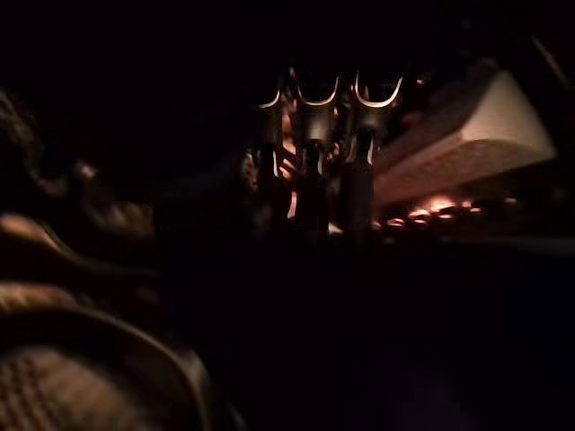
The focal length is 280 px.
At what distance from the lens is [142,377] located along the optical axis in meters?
0.100

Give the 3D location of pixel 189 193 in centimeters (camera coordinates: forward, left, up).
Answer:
(8.8, 2.6, 1.1)

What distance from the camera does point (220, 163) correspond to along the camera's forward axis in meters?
0.086

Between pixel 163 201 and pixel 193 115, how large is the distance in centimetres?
2.9

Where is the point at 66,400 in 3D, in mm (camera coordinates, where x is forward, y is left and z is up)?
(94, 69, -57)

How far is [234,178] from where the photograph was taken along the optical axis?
0.090 m

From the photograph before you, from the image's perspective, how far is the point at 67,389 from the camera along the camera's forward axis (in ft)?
0.305

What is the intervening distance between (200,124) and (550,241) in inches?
5.14

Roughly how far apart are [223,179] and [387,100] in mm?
56

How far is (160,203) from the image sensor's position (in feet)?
0.287

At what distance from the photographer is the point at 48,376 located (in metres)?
0.093

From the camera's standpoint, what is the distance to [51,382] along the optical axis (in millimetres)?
92

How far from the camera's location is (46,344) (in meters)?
0.099

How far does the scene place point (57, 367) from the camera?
0.315 ft

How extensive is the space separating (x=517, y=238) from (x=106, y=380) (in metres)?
0.163

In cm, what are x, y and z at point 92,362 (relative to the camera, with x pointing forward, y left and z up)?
(10.1, 6.4, -4.7)
